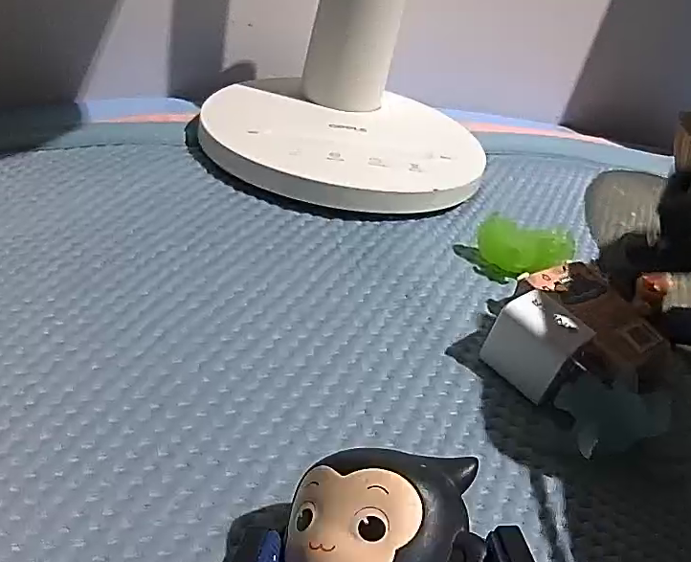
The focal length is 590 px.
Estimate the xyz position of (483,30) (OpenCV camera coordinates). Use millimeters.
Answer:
(98, -189, 399)

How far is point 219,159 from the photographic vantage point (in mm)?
267

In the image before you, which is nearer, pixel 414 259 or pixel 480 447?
pixel 480 447

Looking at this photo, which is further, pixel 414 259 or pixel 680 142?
pixel 680 142

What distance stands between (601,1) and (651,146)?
0.178 metres

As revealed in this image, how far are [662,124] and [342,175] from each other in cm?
41.5

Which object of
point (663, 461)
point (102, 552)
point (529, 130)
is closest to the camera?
point (102, 552)

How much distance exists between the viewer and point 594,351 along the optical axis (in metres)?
0.188

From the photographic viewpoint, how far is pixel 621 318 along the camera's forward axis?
0.208 meters

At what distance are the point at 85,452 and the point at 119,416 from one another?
15 mm

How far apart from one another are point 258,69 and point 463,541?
13.55 inches

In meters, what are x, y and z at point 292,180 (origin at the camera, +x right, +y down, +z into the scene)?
(-0.023, -0.044, 0.252)

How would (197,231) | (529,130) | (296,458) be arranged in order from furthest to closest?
(529,130) > (197,231) > (296,458)

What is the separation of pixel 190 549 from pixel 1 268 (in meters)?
0.133

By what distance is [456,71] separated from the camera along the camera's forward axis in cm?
41.7

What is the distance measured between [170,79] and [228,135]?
0.402ft

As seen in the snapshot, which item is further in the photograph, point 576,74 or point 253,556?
point 576,74

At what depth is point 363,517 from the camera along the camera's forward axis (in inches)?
3.99

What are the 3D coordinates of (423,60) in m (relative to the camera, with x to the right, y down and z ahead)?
(0.054, -0.161, 0.402)

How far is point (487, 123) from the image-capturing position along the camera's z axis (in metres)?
0.429

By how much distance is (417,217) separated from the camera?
0.892ft

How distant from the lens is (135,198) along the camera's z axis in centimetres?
24.0

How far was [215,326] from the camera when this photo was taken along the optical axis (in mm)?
190
